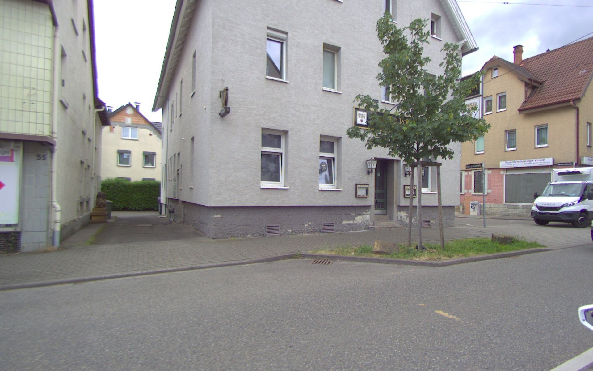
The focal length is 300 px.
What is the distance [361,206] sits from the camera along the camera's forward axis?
38.0 feet

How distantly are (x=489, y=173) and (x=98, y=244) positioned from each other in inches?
1036

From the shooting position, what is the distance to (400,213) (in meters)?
12.6

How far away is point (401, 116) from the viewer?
8.15 meters

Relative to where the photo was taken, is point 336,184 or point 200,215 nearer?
point 200,215

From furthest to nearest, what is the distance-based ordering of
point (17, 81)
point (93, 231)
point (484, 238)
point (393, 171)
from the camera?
point (393, 171)
point (93, 231)
point (484, 238)
point (17, 81)

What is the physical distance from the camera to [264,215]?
976 cm

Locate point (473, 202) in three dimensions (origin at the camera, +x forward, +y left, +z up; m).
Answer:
(24.92, -14.30, -1.19)

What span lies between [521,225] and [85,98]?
21.2 metres

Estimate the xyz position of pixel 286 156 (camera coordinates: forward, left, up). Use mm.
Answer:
(10003, 417, 993)

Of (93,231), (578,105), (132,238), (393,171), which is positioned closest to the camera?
(132,238)

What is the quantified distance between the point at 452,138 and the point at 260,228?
5.95 m

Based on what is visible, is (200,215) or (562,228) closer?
(200,215)

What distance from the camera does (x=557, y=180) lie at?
1596 cm

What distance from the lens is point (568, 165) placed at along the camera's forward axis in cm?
1638

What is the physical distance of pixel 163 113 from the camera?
74.0 ft

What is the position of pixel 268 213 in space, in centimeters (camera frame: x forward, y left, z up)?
(981, 96, -78)

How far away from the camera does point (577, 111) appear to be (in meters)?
20.2

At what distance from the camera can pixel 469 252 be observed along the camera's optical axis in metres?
7.48

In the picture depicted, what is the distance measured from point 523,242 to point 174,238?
33.1ft

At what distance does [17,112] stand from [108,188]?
26.9 m

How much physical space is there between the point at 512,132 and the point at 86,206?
2798 centimetres
